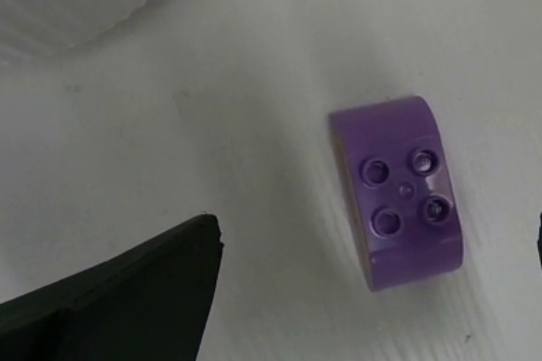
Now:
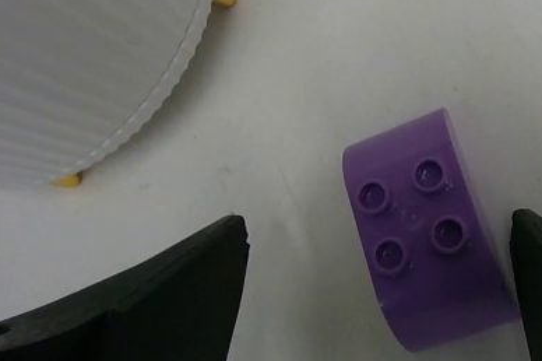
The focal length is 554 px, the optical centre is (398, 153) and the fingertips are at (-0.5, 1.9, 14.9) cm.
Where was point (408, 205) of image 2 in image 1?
[404, 182]
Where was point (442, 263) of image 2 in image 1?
[428, 232]
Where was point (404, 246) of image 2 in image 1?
[401, 217]
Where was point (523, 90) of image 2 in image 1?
[473, 89]
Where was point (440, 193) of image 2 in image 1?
[432, 176]
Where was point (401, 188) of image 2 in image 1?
[399, 168]
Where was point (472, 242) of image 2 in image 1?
[453, 217]
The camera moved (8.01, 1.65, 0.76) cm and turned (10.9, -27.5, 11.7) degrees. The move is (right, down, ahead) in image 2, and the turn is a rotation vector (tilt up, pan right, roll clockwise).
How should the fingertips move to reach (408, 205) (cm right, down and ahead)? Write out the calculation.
Same point in image 1: (404, 182)
Lens distortion: small
With the camera's turn undone = (404, 182) rotated by (-10.9, 27.5, -11.7) degrees = (717, 270)
Shift in x = 717 - 408 = 309 px
Pixels from centre = 717 - 398 = 319 px
Depth = (focal length * move right - pixels from centre * move ahead) / shift = (554 * 8.01 - 319 * 0.76) / 309 = (4437.54 - 242.44) / 309 = 4195.1 / 309 = 13.6 cm
Right of the camera = (x - centre x) * depth / focal length = (408 - 398) * 13.6 / 554 = 0.2 cm
Down from the camera = (y - centre y) * depth / focal length = (205 - 153) * 13.6 / 554 = 1.3 cm
From the fingertips = (right, down, depth) - fingertips = (0.2, 1.3, 13.6) - (-0.5, 1.9, 14.9) = (0.7, -0.6, -1.3) cm
Would the fingertips close on that exact spot? maybe
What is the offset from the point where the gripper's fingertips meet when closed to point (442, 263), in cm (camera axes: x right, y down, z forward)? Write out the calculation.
Same point in image 1: (428, 232)
Lens distortion: small
With the camera's turn undone = (428, 232) rotated by (-10.9, 27.5, -11.7) degrees = (768, 328)
Shift in x = 768 - 442 = 326 px
Pixels from centre = 768 - 398 = 370 px
Depth = (focal length * move right - pixels from centre * move ahead) / shift = (554 * 8.01 - 370 * 0.76) / 326 = (4437.54 - 281.2) / 326 = 4156.34 / 326 = 12.7 cm
Right of the camera = (x - centre x) * depth / focal length = (442 - 398) * 12.7 / 554 = 1.0 cm
Down from the camera = (y - centre y) * depth / focal length = (263 - 153) * 12.7 / 554 = 2.5 cm
From the fingertips = (right, down, depth) - fingertips = (1.0, 2.5, 12.7) - (-0.5, 1.9, 14.9) = (1.5, 0.6, -2.2) cm
Would the fingertips close on that exact spot? maybe
